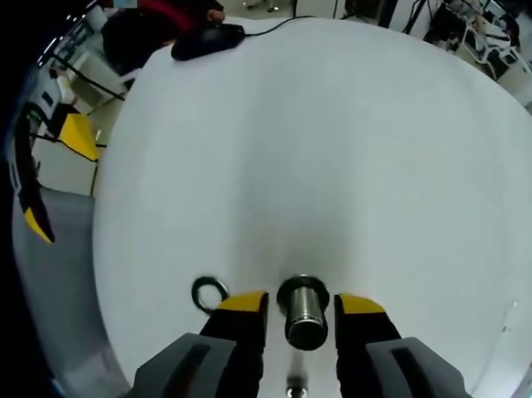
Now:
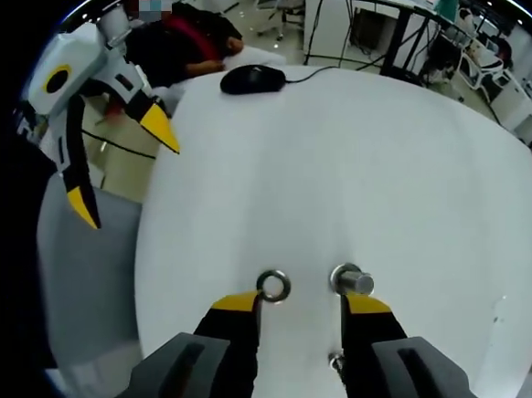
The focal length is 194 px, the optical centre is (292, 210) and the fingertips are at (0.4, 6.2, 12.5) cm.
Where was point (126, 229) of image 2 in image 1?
[85, 227]
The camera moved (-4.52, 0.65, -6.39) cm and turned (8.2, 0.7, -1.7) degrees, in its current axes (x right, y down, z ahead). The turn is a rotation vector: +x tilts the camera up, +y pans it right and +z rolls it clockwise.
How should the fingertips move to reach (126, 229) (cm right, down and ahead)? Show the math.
In image 1: (85, 227)
Lens distortion: too large to triangulate
Estimated depth ≈ 20.0 cm
Right of the camera ≈ -23.7 cm
Down from the camera ≈ 2.7 cm
Offset = (right, down, depth) - fingertips = (-23.7, 2.7, 20.0) - (0.4, 6.2, 12.5) = (-24.1, -3.5, 7.5) cm
Between the fingers? no
